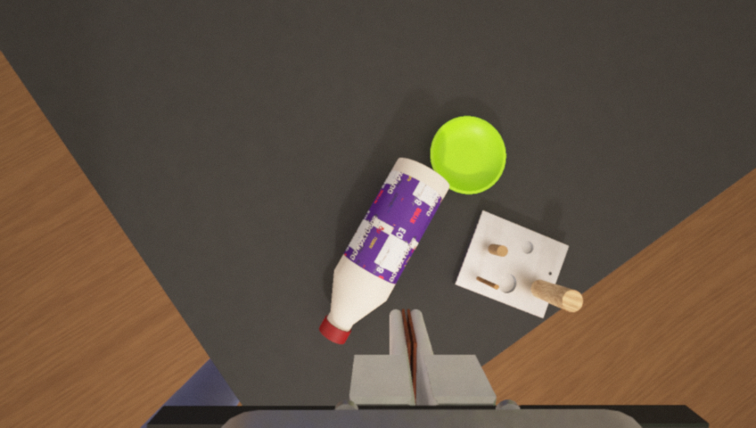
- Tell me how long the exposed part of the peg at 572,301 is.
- approx. 5.1 cm
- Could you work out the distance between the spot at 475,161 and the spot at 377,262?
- approx. 16.9 cm
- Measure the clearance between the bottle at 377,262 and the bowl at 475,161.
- approx. 0.5 cm
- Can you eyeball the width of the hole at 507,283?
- approx. 2.3 cm
